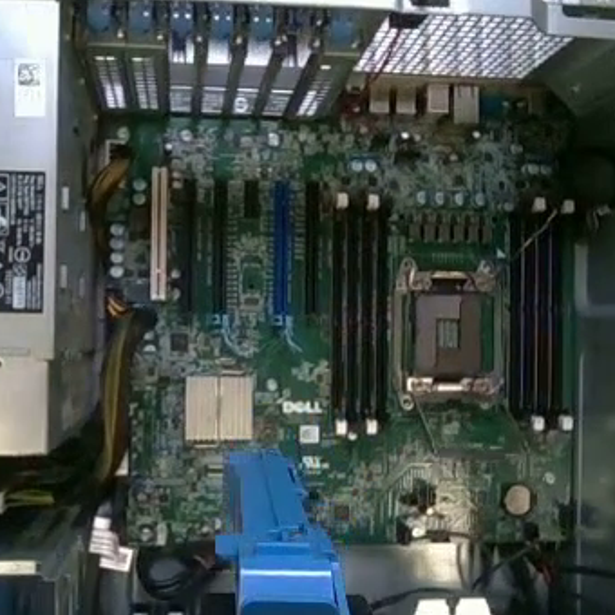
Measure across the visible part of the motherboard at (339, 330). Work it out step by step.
Real span ≈ 28.5 cm
Opposite edges: (337, 121), (342, 541)
Span in pixels = sqrt((342 - 337)^2 + (541 - 121)^2) = 420 px
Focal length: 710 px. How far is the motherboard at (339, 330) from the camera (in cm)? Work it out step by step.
Distance from the camera = focal length * real span / span in pixels = 710 * 28.5 / 420 = 48.2 cm
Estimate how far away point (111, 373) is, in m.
0.39
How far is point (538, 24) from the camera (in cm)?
34.9
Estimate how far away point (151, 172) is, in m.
0.47
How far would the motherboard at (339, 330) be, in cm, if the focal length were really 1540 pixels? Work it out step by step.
Distance from the camera = focal length * real span / span in pixels = 1540 * 28.5 / 420 = 104.5 cm
